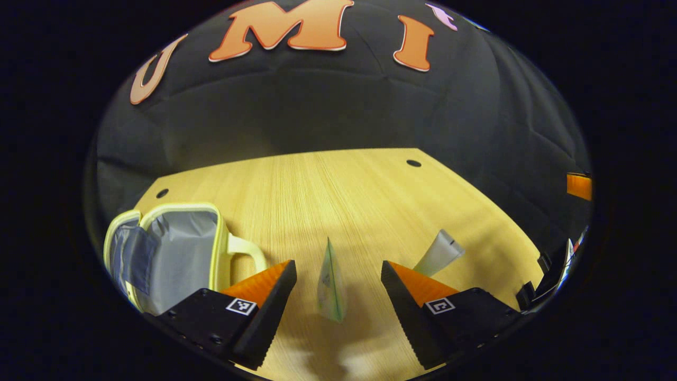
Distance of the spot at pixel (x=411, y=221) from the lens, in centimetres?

30.8 cm.

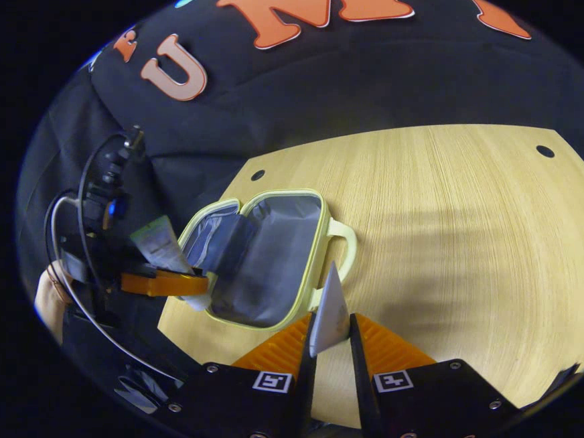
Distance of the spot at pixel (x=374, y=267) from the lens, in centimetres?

33.2 cm.

